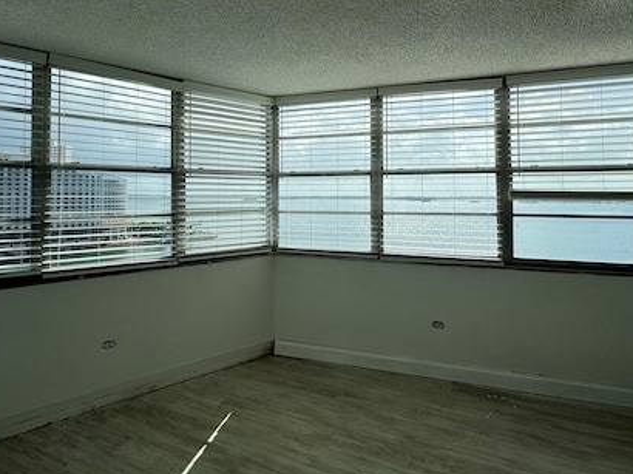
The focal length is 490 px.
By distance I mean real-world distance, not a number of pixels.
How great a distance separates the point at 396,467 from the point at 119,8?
2.97 metres

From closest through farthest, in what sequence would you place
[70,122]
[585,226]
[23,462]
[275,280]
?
[23,462] < [70,122] < [585,226] < [275,280]

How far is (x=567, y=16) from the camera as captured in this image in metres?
2.71

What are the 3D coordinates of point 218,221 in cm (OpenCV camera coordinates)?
(-93, -16, 460)

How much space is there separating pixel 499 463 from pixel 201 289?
256 centimetres

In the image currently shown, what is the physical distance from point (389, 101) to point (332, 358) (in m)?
2.46

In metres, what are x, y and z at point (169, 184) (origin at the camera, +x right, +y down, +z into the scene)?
(-1.28, -0.46, 4.15)

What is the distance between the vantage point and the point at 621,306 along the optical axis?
13.0 feet

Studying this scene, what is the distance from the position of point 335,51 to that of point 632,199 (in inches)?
99.4

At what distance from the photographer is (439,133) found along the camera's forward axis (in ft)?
14.4

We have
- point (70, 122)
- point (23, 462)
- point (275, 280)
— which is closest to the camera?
point (23, 462)

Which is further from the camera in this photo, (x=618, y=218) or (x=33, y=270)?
(x=618, y=218)

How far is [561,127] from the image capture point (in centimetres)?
405

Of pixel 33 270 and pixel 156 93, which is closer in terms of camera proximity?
pixel 33 270

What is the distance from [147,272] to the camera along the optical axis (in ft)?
12.9

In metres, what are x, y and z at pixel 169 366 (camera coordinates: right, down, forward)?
(-1.23, 1.05, 4.12)

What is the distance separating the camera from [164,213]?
4124 millimetres

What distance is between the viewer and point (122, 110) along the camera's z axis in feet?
12.3

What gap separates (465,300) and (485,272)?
0.95 feet

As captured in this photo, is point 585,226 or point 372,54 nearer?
point 372,54

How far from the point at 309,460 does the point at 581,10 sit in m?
2.93

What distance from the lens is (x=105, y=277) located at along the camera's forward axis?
12.0 ft

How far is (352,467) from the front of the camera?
3.00m
